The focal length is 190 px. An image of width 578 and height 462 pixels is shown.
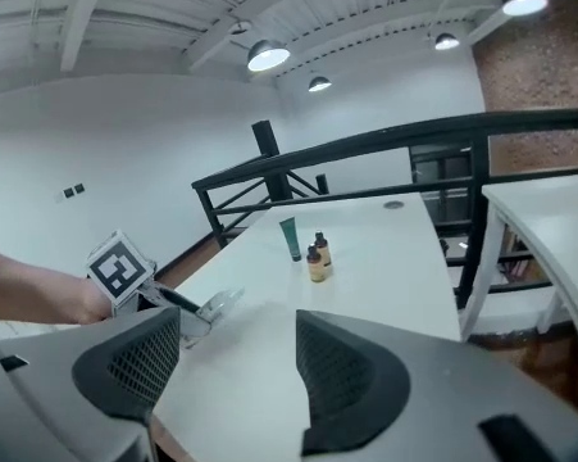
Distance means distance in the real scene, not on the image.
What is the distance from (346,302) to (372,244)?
0.185m

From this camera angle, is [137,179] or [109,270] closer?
[109,270]

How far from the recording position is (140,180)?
1871mm

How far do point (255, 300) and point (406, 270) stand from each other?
0.998 feet

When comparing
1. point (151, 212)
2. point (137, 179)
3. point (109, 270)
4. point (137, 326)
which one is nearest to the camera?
point (137, 326)

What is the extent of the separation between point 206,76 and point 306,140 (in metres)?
3.438

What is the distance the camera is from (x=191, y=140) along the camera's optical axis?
251.5cm

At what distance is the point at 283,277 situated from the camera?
1.449 ft

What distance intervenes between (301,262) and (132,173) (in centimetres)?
242.0

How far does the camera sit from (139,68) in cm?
158.1

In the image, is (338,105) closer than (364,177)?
Yes

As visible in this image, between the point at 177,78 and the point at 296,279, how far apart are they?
3.458 meters

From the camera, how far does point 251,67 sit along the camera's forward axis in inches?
71.45

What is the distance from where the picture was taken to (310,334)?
88 millimetres

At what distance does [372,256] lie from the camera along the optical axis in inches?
16.96

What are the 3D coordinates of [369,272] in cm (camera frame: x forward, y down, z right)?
(38.7, 8.3, 16.3)

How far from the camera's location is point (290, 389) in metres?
0.221

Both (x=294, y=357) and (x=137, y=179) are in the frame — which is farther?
(x=137, y=179)

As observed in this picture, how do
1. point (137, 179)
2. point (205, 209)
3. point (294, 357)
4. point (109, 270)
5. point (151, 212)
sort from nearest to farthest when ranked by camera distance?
point (109, 270), point (294, 357), point (205, 209), point (137, 179), point (151, 212)

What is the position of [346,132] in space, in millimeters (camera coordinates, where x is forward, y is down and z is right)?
(5031, -2651, 1687)

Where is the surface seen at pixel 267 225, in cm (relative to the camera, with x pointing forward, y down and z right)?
(74.0, -2.2, -8.2)

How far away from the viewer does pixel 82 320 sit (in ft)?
0.501

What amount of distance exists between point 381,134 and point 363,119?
5.131 m
